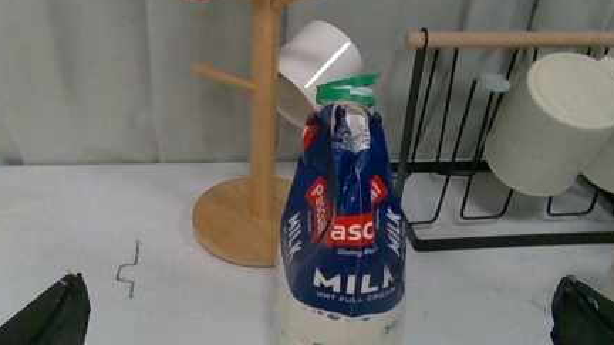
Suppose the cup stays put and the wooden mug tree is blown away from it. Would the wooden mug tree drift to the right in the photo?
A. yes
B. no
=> B.
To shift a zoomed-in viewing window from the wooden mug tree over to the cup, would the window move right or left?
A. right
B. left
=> A.
